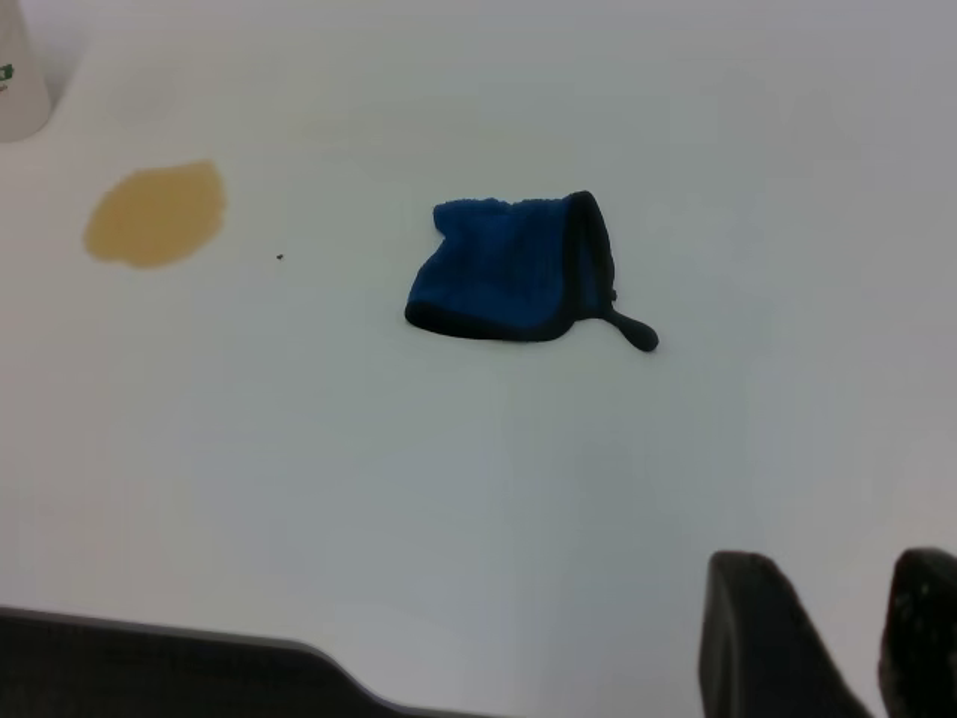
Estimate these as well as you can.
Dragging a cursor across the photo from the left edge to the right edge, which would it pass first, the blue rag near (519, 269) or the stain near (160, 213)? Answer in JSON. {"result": "the stain"}
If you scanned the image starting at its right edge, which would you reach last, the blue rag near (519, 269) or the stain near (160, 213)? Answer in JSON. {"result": "the stain"}
